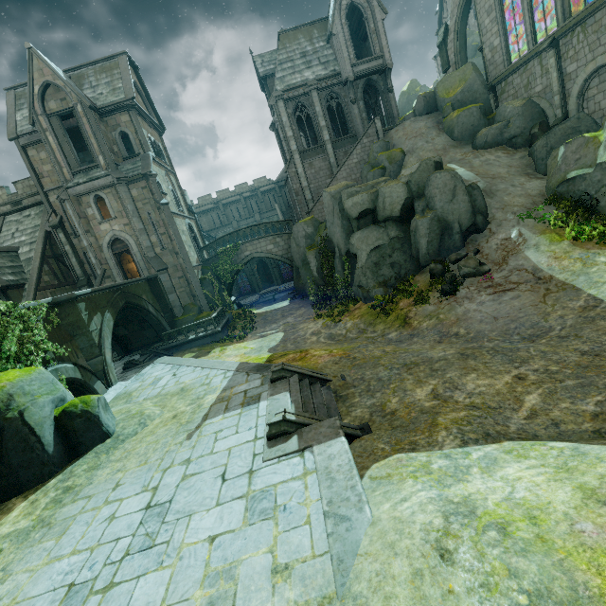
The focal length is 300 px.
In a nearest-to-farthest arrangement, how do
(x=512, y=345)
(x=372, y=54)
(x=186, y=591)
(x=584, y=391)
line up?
(x=186, y=591)
(x=584, y=391)
(x=512, y=345)
(x=372, y=54)

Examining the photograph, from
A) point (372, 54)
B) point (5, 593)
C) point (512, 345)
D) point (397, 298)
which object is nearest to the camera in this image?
point (5, 593)

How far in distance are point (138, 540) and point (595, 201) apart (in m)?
20.2

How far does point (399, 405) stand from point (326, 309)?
1469 cm

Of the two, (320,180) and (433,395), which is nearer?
(433,395)

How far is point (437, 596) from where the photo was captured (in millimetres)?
3184

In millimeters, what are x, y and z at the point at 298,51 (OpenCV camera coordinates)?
(-411, -24255, 29234)

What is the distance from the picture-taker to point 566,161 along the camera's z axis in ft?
48.2

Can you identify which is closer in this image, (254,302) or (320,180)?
(320,180)

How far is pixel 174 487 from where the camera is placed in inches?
257

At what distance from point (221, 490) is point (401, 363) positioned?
6.89 meters

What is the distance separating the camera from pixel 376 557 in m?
3.80

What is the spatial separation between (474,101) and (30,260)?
3596 cm

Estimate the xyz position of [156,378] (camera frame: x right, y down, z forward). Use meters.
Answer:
(-7.03, 3.62, 14.57)

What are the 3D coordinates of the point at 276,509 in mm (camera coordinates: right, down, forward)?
(-441, 3502, 5129)

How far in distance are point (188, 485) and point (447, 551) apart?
514 centimetres

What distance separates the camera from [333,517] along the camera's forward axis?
4629mm

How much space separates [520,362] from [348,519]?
6.97 m

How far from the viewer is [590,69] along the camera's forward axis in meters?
16.6

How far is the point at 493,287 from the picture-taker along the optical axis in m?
13.3

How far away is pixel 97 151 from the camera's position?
22.2 meters

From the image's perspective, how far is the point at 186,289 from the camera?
82.3 ft

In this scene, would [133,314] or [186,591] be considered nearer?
[186,591]
